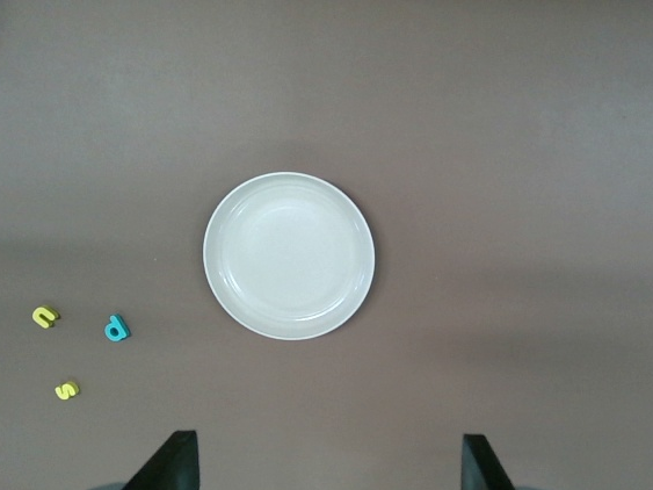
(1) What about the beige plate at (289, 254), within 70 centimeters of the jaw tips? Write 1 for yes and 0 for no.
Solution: 1
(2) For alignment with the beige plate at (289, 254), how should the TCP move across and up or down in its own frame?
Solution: 7.5 centimeters left, then 4.6 centimeters up
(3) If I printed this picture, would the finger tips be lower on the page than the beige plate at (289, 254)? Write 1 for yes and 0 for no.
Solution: 1
